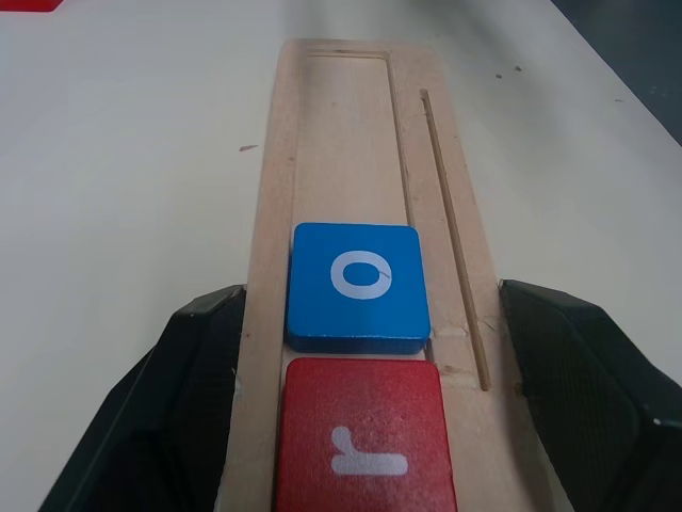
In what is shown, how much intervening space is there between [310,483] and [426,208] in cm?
7.9

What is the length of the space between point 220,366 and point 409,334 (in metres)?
0.040

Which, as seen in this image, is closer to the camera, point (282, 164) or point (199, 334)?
point (199, 334)

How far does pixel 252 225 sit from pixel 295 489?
0.076 meters

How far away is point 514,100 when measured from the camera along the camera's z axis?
0.173m

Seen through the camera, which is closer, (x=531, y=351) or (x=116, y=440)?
(x=116, y=440)

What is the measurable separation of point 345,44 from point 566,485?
150 millimetres

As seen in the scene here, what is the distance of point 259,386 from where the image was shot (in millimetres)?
89

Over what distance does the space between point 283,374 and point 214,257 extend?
0.147ft

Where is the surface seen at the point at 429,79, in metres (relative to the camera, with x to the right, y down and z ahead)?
(0.033, -0.068, 0.158)

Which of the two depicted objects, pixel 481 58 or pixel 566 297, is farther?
pixel 481 58

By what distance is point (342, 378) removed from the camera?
0.084 metres

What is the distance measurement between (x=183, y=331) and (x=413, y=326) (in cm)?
4.7

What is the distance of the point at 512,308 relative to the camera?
0.101 m

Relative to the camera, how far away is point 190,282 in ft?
0.377

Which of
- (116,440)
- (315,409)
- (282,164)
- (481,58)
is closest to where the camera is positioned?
(116,440)

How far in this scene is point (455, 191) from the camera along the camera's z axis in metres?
0.126

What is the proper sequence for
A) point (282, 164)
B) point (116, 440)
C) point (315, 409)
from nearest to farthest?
point (116, 440) < point (315, 409) < point (282, 164)

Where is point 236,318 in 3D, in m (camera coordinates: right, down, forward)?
(-0.024, 0.013, 0.093)

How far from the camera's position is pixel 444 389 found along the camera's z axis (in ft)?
0.303

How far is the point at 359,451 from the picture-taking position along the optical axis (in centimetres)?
7.6

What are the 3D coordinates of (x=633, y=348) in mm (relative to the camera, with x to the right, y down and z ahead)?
(46, 14, 66)

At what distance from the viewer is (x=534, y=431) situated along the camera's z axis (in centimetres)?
8.7
